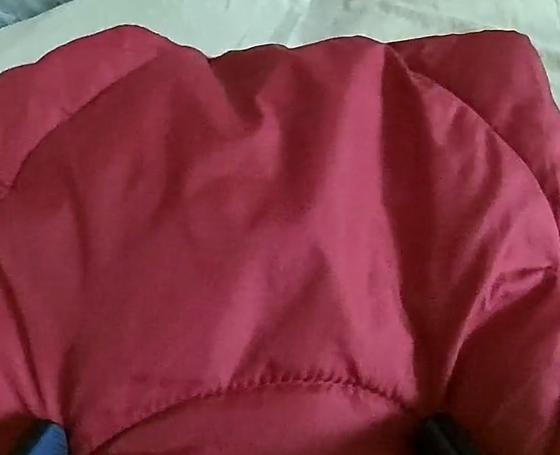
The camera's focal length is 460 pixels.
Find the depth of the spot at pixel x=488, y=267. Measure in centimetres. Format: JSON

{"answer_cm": 10.2}

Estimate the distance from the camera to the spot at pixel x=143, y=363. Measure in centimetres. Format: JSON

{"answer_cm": 9.8}

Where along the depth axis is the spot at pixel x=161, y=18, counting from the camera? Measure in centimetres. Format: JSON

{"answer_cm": 37.0}

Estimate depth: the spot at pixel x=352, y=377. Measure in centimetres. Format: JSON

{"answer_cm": 9.9}

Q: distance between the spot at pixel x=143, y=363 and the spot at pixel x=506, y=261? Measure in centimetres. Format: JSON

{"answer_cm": 9.0}

